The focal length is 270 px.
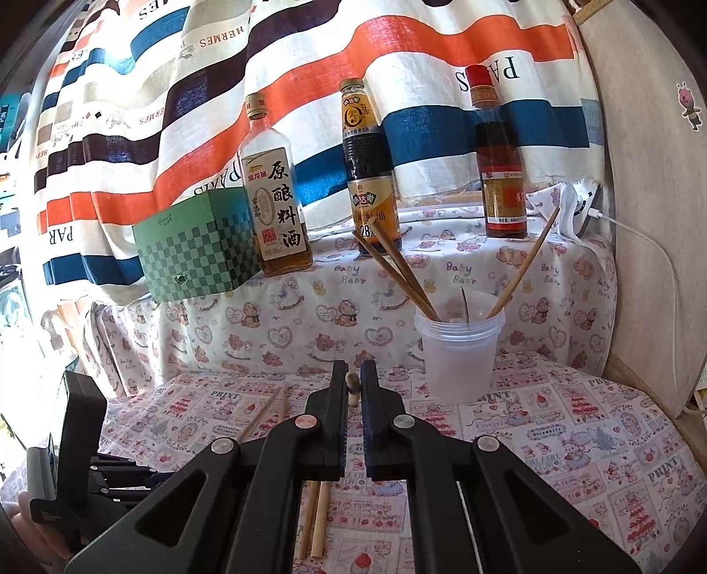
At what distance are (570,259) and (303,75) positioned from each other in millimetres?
436

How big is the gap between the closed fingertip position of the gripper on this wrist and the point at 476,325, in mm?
147

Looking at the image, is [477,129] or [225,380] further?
[225,380]

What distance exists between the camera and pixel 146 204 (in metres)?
0.382

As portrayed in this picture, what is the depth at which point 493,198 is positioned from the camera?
306 mm

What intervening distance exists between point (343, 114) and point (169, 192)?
12.50 inches

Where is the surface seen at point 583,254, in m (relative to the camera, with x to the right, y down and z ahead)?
(0.303, -0.057, 0.258)

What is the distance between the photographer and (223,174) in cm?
38.5

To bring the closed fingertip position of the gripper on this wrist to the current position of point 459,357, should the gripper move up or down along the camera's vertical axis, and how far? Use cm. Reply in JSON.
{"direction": "down", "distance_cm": 2.1}

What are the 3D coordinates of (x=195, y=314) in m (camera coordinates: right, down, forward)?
(-0.242, 0.025, 0.364)

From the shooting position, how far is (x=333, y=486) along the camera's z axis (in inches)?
7.64

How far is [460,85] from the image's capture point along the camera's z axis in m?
0.280

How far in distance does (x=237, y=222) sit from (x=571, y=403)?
472mm

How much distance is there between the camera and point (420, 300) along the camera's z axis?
232 mm

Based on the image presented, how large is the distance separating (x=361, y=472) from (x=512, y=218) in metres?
0.343

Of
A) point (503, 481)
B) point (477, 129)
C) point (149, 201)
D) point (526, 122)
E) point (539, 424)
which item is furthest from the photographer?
point (149, 201)

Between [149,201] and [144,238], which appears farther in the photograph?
[149,201]

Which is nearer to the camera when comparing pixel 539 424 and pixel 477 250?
pixel 539 424

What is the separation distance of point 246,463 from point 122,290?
54.8 centimetres

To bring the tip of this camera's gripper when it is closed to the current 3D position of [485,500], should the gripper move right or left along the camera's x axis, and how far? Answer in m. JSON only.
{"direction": "right", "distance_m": 0.031}

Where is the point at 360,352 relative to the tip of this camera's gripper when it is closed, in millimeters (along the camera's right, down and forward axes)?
(8, 36, 226)

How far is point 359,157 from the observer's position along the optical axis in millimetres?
304

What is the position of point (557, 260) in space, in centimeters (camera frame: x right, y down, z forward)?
(25.7, -4.7, 26.9)

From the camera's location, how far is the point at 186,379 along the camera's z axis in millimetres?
395

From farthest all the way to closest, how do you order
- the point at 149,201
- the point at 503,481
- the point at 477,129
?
1. the point at 149,201
2. the point at 477,129
3. the point at 503,481

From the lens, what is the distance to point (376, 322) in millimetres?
336

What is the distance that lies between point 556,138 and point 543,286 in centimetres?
20.2
